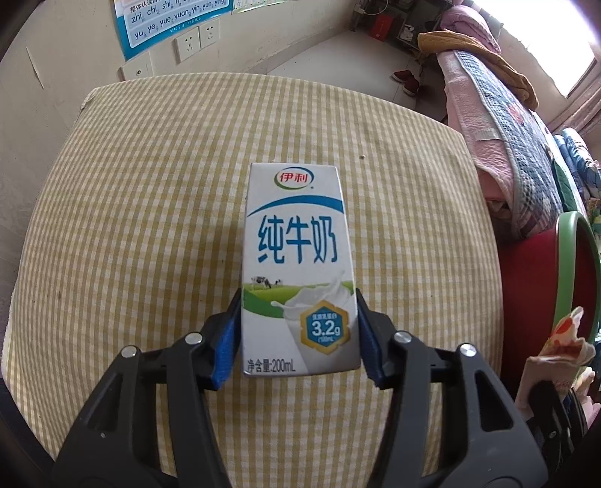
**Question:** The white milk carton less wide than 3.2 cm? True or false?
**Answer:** False.

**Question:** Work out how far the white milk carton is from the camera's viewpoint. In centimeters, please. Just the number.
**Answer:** 9.7

